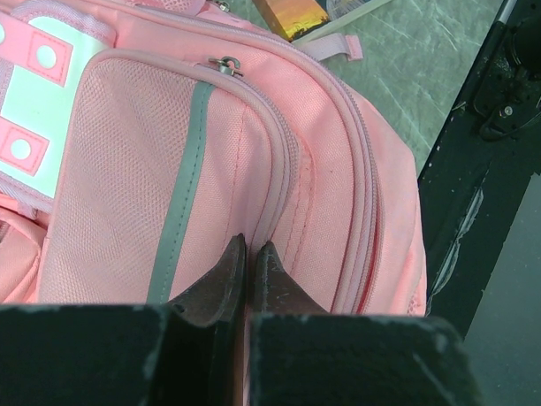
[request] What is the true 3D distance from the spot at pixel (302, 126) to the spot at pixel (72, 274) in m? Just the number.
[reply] 0.141
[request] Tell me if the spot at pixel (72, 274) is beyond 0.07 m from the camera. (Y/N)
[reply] Y
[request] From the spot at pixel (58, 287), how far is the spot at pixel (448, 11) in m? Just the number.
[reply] 0.451
